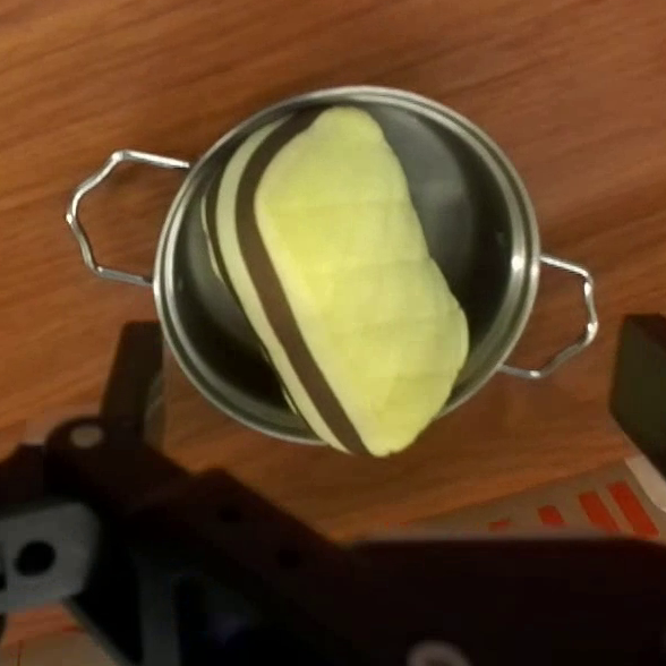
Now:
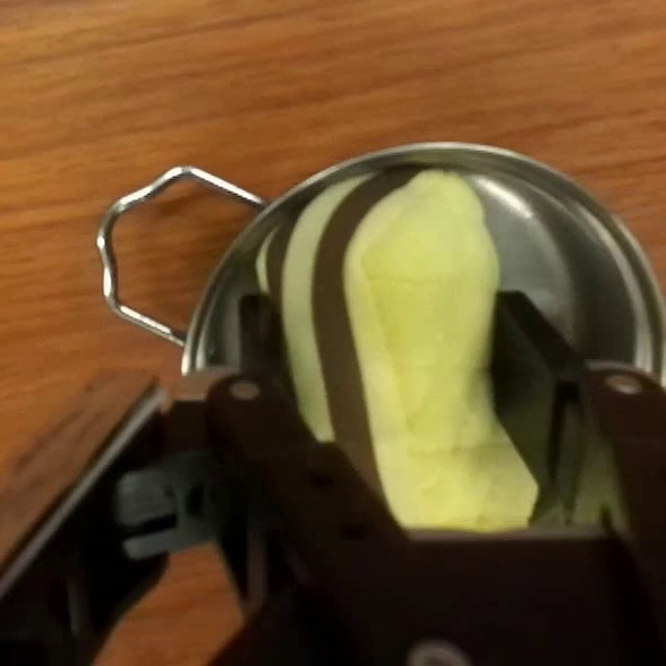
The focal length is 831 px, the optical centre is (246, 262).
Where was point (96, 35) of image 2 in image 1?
[33, 47]
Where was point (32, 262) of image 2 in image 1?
[17, 237]
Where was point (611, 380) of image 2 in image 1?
on the gripper
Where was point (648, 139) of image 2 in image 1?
[500, 59]
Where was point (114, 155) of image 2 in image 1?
[66, 142]
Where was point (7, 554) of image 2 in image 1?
on the gripper
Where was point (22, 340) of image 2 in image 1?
[21, 300]
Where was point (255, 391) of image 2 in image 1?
on the gripper
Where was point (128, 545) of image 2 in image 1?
on the gripper
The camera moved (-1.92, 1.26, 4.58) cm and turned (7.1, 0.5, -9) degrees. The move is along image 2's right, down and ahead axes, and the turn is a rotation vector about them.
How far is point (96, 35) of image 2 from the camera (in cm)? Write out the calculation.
Same point in image 1: (33, 47)
Lens distortion: small
With the camera's turn undone = (33, 47) rotated by (-7.1, -0.5, 9) degrees = (58, 123)
Shift in y = 123 − 35 = 88 px
Pixels from centre = 123 − 262 = -139 px
Depth = (focal length × move down − pixels from centre × move ahead) / shift = (831 × 1.26 − (-139) × 4.58) / 88 = (1047.06 − (-636.62)) / 88 = 1683.68 / 88 = 19.1 cm
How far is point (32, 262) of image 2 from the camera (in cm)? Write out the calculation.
Same point in image 1: (17, 237)
Lens distortion: small
With the camera's turn undone = (17, 237) rotated by (-7.1, -0.5, 9) degrees = (8, 304)
Shift in y = 304 − 262 = 42 px
Pixels from centre = 304 − 262 = 42 px
Depth = (focal length × move down − pixels from centre × move ahead) / shift = (831 × 1.26 − 42 × 4.58) / 42 = (1047.06 − 192.36) / 42 = 854.7 / 42 = 20.4 cm
